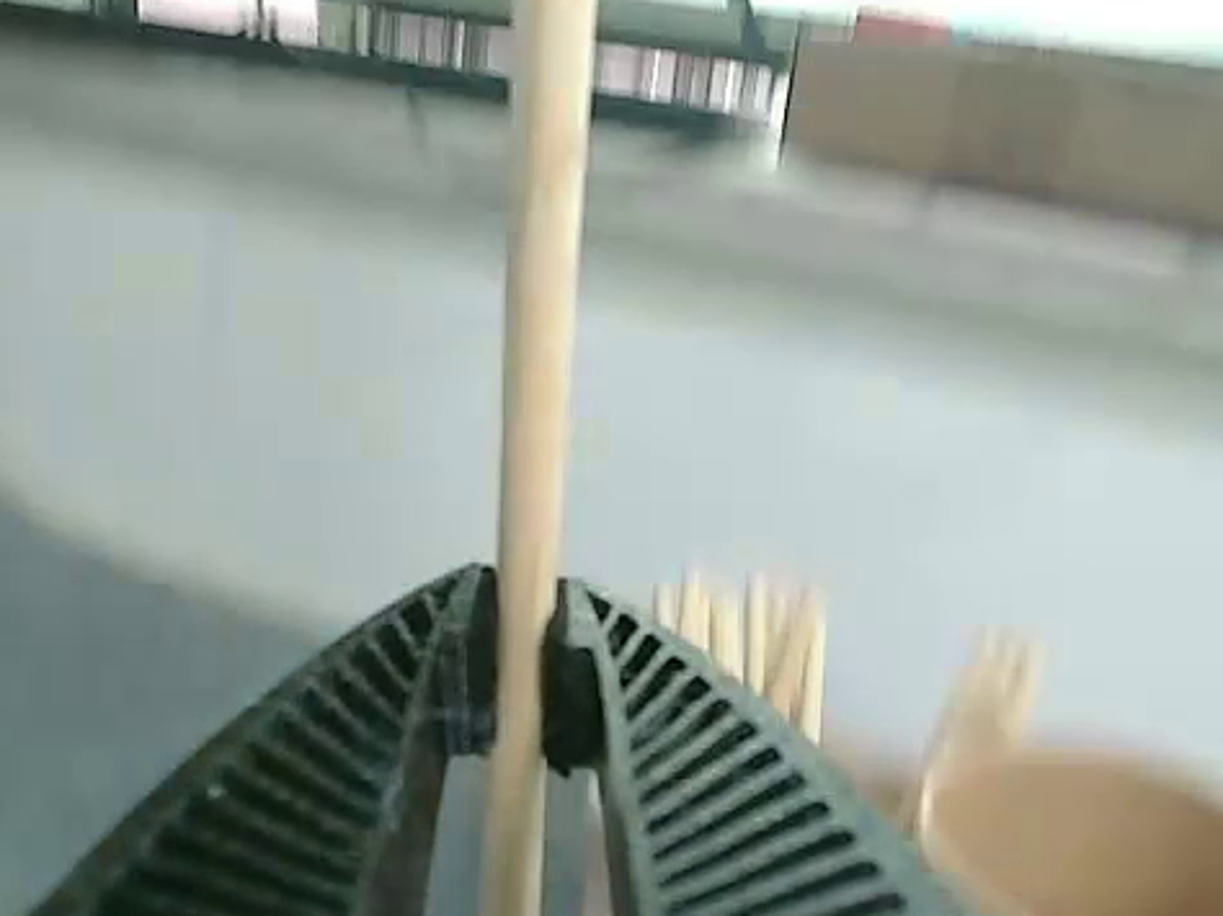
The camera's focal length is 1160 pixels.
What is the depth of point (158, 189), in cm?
58.5
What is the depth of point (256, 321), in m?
0.579
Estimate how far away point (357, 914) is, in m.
0.080
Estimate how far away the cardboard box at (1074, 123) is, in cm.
36.3
